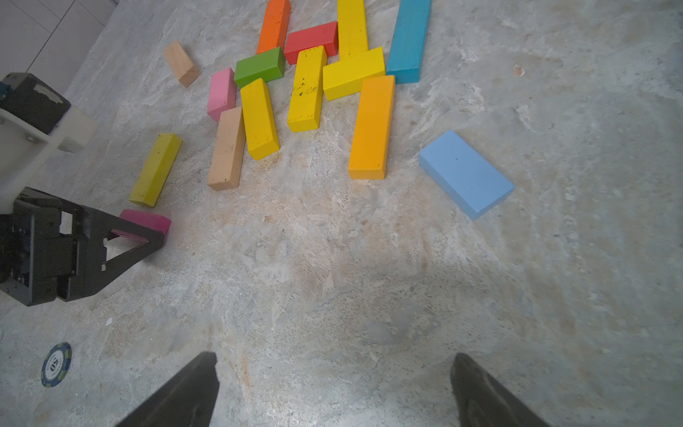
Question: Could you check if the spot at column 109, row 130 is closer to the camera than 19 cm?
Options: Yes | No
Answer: No

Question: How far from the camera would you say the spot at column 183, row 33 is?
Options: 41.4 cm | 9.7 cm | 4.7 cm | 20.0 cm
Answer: 41.4 cm

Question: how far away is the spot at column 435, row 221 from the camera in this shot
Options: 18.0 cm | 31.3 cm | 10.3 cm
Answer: 18.0 cm

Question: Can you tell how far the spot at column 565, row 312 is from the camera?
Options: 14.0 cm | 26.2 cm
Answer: 14.0 cm

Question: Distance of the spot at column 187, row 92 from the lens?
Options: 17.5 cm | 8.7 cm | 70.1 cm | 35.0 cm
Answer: 35.0 cm

